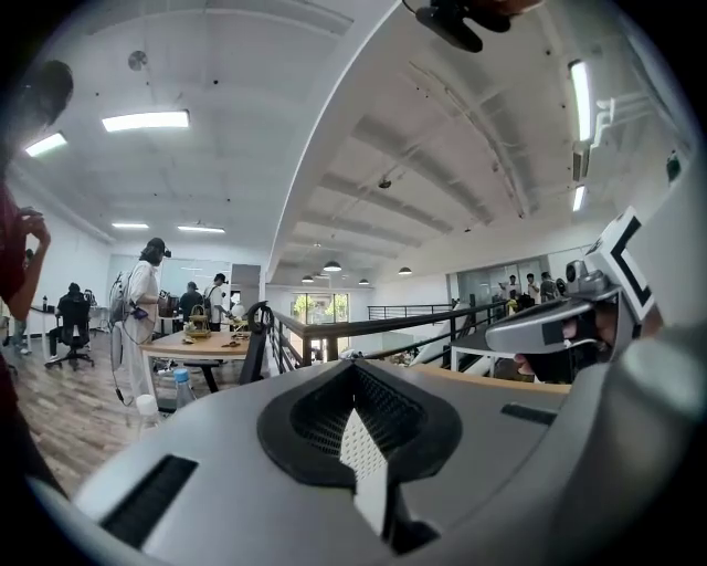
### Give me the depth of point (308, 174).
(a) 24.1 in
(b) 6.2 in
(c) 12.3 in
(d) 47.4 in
d

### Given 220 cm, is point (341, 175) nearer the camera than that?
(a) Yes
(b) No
b

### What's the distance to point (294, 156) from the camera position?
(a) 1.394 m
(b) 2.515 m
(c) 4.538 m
b

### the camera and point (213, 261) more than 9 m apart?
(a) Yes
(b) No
b

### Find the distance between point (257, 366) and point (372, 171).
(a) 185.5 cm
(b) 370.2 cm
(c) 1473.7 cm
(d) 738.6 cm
b

